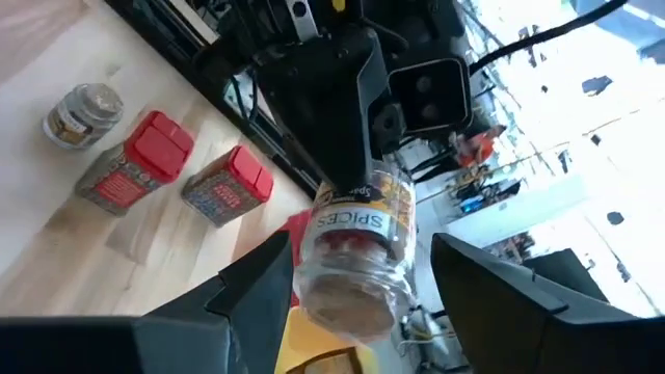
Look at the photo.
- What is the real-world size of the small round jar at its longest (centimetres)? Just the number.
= 7.2
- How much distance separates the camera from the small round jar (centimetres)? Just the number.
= 28.7
